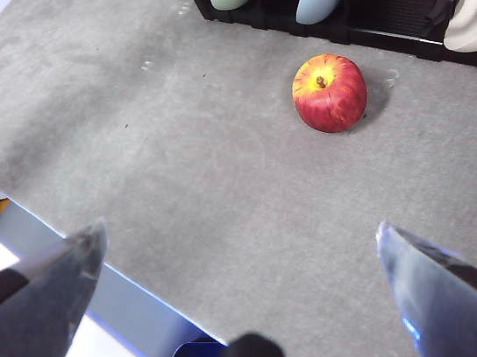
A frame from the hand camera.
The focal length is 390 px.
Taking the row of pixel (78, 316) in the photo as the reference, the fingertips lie above it.
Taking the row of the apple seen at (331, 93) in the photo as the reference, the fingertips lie below it.
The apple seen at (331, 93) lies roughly 9.9 inches from the fingertips.
